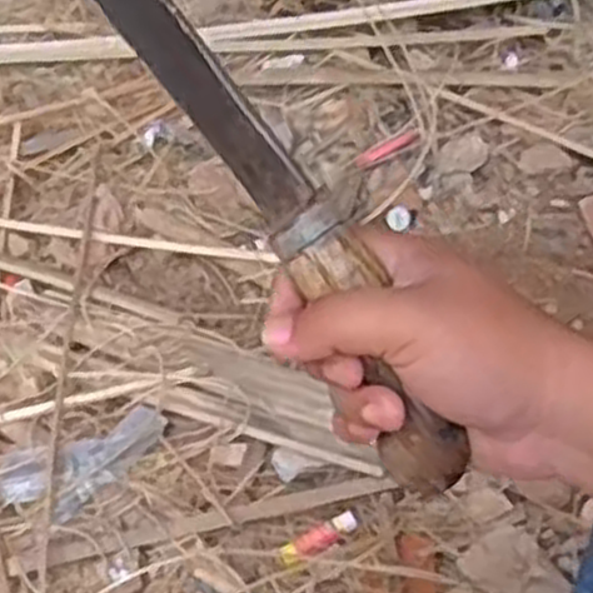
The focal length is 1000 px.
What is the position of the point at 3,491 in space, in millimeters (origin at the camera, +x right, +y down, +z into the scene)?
(-280, 186, 942)

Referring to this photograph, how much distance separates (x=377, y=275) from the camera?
39.5cm

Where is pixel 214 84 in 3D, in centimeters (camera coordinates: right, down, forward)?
(-3.4, -8.7, 40.6)

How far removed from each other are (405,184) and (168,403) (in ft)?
1.37

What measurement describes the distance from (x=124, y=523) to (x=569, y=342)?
639 mm

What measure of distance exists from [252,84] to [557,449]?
97.5 centimetres

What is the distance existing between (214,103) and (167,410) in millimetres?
620

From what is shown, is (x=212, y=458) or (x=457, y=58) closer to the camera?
(x=212, y=458)

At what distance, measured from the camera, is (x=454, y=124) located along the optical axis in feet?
4.02

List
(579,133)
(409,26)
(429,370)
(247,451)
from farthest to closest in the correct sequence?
(409,26) > (579,133) > (247,451) > (429,370)

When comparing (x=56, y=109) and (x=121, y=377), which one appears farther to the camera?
(x=56, y=109)

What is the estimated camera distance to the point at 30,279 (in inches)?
44.31

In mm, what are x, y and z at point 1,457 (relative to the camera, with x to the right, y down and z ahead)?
(-288, 157, 963)

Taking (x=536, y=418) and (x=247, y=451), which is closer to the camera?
(x=536, y=418)

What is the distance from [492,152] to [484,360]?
34.51 inches

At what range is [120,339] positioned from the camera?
105.5 centimetres

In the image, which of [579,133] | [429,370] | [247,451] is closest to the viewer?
[429,370]

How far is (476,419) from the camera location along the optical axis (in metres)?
0.37

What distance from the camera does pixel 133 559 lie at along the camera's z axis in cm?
90.6

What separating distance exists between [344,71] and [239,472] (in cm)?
57.1

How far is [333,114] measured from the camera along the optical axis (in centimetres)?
125.7

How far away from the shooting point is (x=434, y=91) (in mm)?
1246

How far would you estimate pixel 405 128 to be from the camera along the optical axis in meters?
1.24
